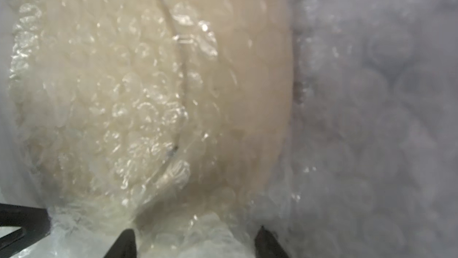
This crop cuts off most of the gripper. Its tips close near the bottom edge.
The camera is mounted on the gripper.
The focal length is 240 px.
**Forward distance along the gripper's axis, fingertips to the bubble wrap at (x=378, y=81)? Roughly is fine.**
1cm.

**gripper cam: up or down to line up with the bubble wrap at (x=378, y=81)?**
Up.

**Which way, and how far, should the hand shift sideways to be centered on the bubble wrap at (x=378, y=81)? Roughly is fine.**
Right by 6cm.

